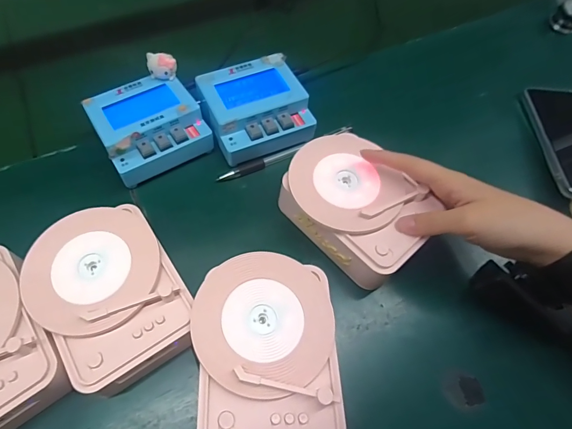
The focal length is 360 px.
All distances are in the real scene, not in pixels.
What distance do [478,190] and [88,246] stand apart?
306 millimetres

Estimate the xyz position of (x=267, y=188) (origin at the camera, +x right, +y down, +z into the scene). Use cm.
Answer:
(-1.9, -2.7, 37.3)

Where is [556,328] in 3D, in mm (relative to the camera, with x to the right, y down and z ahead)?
(208, 88, 303)

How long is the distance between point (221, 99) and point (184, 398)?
0.908 ft

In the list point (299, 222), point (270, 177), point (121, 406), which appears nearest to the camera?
point (121, 406)

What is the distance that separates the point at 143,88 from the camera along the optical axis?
37.3cm

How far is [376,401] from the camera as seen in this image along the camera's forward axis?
0.290m

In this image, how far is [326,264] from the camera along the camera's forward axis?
0.341m

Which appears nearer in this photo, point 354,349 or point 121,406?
point 121,406

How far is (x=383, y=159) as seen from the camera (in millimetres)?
318

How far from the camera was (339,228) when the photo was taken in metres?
0.306

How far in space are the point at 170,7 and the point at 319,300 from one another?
2.026 ft

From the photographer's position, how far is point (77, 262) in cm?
26.6

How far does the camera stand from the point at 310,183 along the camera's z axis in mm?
323

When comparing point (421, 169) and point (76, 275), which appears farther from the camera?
point (421, 169)

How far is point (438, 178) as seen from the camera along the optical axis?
30.4 centimetres

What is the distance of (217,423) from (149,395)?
0.073 meters

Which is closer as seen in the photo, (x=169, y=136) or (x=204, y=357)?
(x=204, y=357)

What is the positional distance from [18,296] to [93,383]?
0.087m

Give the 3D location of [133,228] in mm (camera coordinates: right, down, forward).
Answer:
(-124, 11, 284)

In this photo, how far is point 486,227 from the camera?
276mm

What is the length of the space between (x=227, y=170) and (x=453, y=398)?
0.282 metres

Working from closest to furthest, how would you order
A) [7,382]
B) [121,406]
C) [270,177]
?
[7,382] < [121,406] < [270,177]
